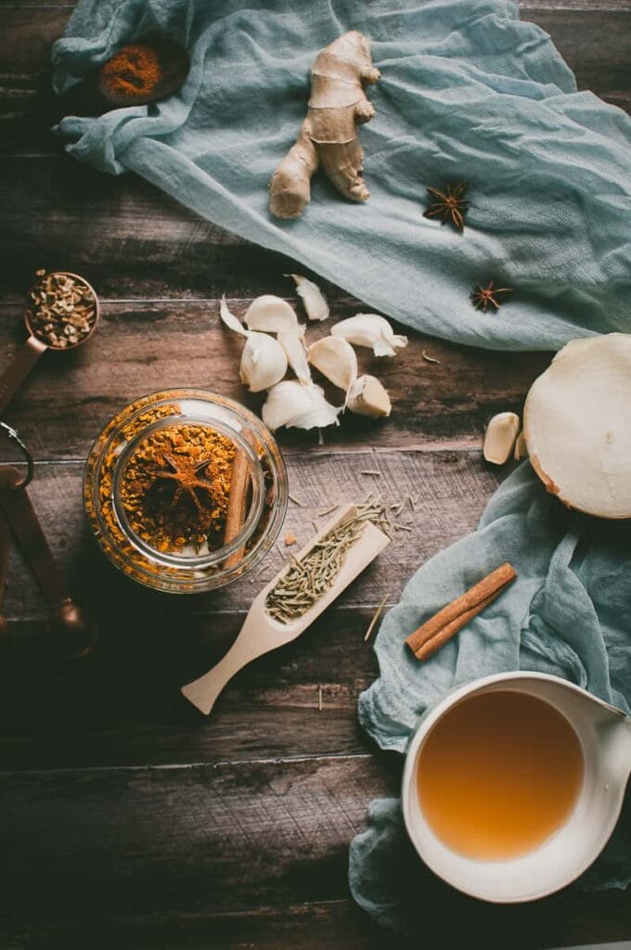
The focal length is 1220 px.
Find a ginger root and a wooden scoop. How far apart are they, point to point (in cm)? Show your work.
Ginger root: pixel (329, 128), depth ≈ 70.8 cm
Wooden scoop: pixel (271, 628), depth ≈ 69.5 cm
Gap across the image ≈ 29.0 cm
Depth gap = 70.8 − 69.5 = 1.3 cm
Distance = √(gap across the image² + depth gap²) = √(29.0² + 1.3²) = 29.0 cm
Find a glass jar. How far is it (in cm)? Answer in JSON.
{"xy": [185, 489], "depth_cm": 63.6}
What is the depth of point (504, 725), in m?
0.68
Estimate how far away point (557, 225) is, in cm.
72.5
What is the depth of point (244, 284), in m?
0.72
